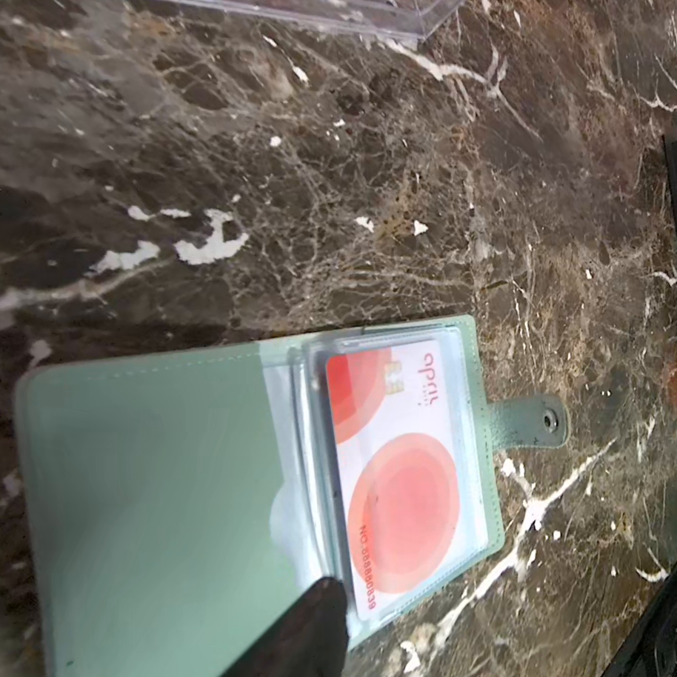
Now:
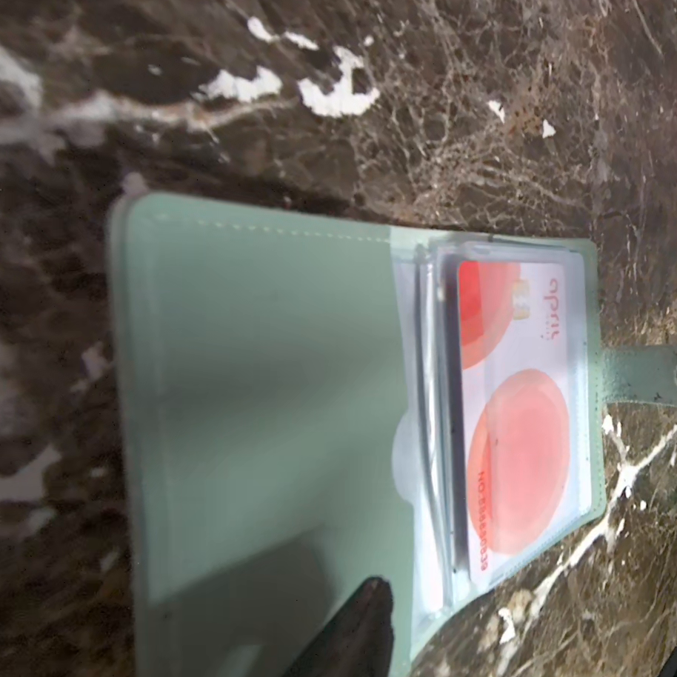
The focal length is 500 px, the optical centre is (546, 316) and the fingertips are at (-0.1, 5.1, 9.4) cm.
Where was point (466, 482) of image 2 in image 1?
[348, 536]
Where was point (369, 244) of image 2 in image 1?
[240, 360]
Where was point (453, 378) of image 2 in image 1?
[330, 452]
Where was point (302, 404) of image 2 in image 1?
[186, 493]
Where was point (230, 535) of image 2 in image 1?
[126, 601]
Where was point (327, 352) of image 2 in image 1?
[207, 449]
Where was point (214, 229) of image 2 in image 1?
[99, 381]
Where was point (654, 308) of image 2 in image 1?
[552, 357]
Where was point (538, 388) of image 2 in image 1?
[419, 448]
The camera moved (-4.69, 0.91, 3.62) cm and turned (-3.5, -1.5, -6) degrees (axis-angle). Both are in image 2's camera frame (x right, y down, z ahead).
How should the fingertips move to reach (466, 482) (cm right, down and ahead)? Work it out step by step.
Same point in image 1: (348, 536)
Lens distortion: small
With the camera's turn undone = (348, 536) rotated by (3.5, 1.5, 6) degrees = (348, 478)
Shift in x = 348 - 466 = -118 px
Pixels from centre = 348 - 546 = -198 px
Depth = (focal length * move right - pixels from centre * move ahead) / shift = (500 * (-4.69) - (-198) * 3.62) / (-118) = (-2345 - (-716.76)) / (-118) = -1628.24 / (-118) = 13.8 cm
Right of the camera ~ -2.2 cm
Down from the camera ~ 4.3 cm
Offset = (right, down, depth) - fingertips = (-2.2, 4.3, 13.8) - (-0.1, 5.1, 9.4) = (-2.1, -0.8, 4.4) cm
Would closing now pinch that exact spot? no
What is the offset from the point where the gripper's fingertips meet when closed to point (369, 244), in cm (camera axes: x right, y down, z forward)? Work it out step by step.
Same point in image 1: (240, 360)
Lens distortion: small
With the camera's turn undone = (240, 360) rotated by (3.5, 1.5, 6) degrees = (257, 298)
Shift in x = 257 - 369 = -112 px
Pixels from centre = 257 - 546 = -289 px
Depth = (focal length * move right - pixels from centre * move ahead) / shift = (500 * (-4.69) - (-289) * 3.62) / (-112) = (-2345 - (-1046.18)) / (-112) = -1298.82 / (-112) = 11.6 cm
Right of the camera ~ -4.1 cm
Down from the camera ~ -1.5 cm
Offset = (right, down, depth) - fingertips = (-4.1, -1.5, 11.6) - (-0.1, 5.1, 9.4) = (-4.0, -6.6, 2.2) cm
Would closing now pinch that exact spot? no
